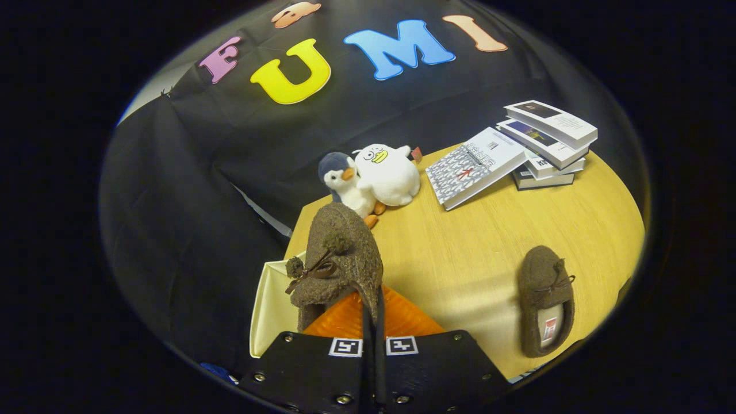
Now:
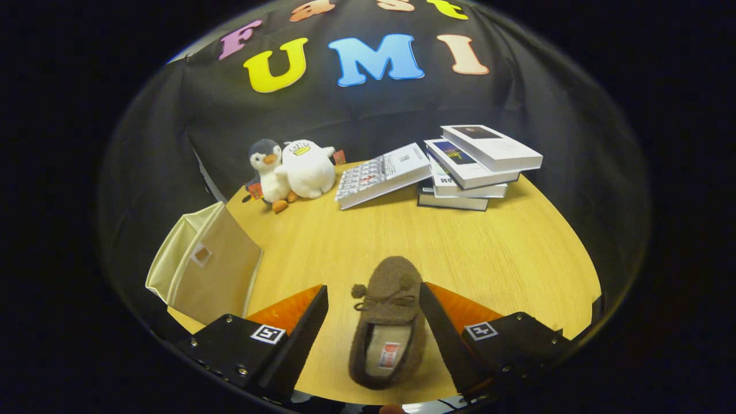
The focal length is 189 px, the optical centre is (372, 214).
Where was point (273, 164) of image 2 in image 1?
[353, 178]
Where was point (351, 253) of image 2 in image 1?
[483, 254]
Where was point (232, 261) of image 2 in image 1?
hidden
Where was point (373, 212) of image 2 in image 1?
[481, 206]
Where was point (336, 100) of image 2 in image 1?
[379, 96]
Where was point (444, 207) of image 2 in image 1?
[540, 187]
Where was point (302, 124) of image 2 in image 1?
[351, 128]
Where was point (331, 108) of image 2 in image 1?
[377, 105]
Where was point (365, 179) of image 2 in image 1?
[463, 173]
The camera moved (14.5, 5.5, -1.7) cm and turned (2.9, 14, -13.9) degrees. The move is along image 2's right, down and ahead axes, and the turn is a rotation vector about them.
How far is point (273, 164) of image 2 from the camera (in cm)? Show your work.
In image 1: (353, 178)
Lens distortion: too large to triangulate
Depth ≈ 47.2 cm
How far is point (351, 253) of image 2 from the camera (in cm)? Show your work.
In image 1: (483, 254)
Lens distortion: too large to triangulate
Depth ≈ 35.7 cm
